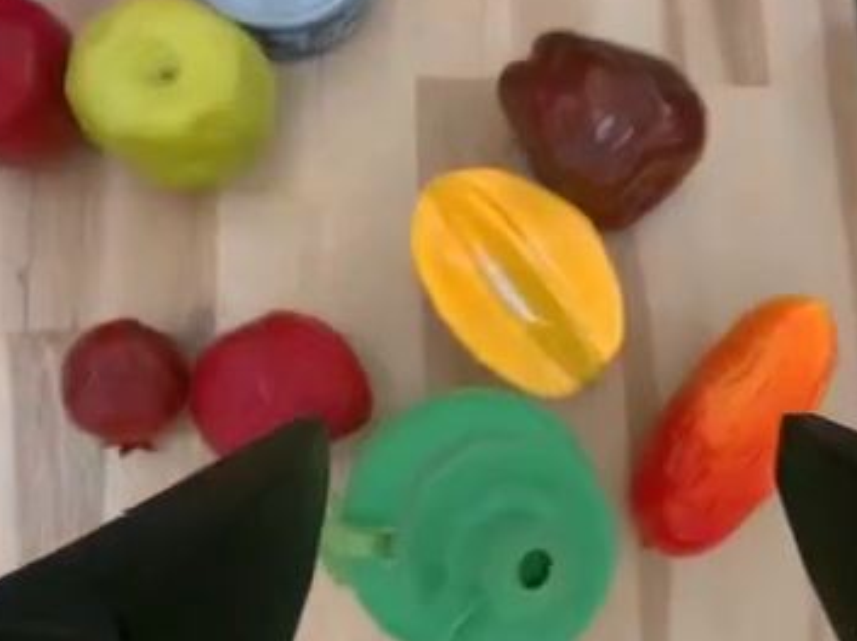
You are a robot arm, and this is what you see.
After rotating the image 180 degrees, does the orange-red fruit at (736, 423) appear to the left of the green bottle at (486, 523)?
yes
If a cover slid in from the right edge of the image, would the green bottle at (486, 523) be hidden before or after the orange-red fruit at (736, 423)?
after
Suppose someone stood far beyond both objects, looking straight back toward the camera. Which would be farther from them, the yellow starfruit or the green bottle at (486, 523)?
the green bottle
